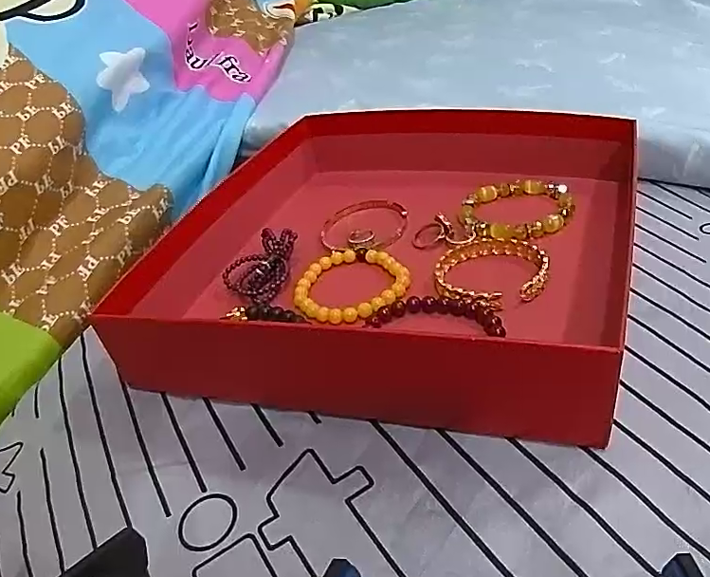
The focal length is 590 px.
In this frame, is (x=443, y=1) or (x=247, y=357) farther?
(x=443, y=1)

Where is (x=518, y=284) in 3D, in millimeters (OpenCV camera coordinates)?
(82, -3, 291)

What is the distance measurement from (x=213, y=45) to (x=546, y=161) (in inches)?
16.49

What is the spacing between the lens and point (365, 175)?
437 millimetres

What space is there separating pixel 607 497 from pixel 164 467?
7.27 inches

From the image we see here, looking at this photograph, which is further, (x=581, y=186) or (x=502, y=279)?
(x=581, y=186)

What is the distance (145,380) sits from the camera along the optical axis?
28.1 cm

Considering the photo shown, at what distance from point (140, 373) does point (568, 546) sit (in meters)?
0.213

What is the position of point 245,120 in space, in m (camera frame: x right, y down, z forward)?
(-0.100, -0.146, 0.493)

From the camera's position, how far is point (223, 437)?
0.817ft

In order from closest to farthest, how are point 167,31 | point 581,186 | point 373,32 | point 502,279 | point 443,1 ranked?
point 502,279 < point 581,186 < point 167,31 < point 373,32 < point 443,1

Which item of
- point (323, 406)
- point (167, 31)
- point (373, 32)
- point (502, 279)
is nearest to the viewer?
point (323, 406)

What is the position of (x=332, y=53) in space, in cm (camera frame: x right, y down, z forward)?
(-3.8, -26.4, 62.9)

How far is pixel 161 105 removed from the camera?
20.19 inches

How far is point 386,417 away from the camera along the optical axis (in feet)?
0.755

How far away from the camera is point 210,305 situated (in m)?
0.336

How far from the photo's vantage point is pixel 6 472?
266mm

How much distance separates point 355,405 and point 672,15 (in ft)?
2.592

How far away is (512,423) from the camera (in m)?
0.206

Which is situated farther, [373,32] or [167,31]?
[373,32]

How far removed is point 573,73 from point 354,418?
1.269 feet

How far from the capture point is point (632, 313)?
0.257 m

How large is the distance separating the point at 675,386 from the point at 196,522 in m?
0.204
